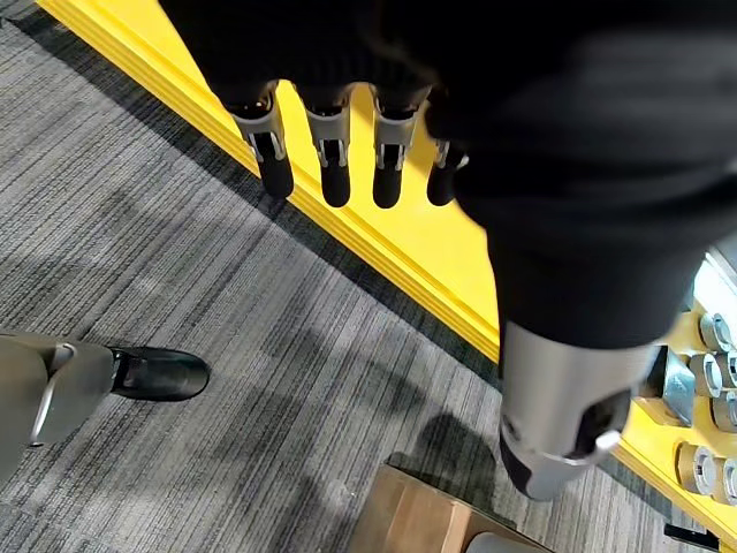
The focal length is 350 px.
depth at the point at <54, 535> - 42.9cm
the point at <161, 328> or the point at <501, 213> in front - The point at <501, 213>
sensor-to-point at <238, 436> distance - 53.4cm
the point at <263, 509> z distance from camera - 52.7cm
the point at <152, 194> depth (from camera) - 56.2cm
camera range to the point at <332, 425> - 59.1cm
